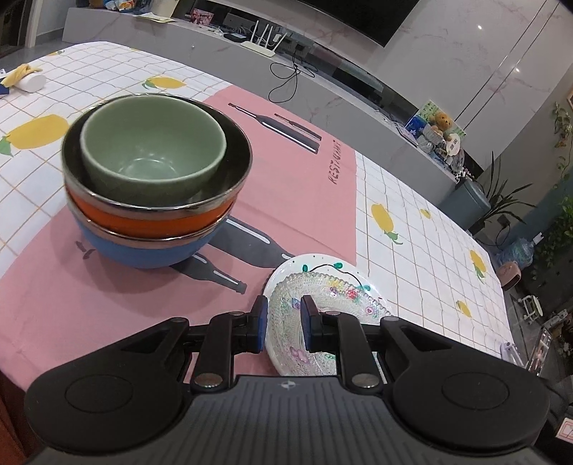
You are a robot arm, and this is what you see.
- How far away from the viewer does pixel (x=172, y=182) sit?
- about 4.9 inches
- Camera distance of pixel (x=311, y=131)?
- about 18.5 inches
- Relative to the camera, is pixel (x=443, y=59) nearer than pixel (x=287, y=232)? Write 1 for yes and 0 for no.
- 0
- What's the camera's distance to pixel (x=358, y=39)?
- about 46.4 inches
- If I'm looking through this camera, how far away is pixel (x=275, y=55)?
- about 47.8 inches
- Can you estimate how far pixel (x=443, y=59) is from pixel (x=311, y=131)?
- about 55.4 inches
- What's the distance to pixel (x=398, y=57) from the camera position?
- about 47.1 inches
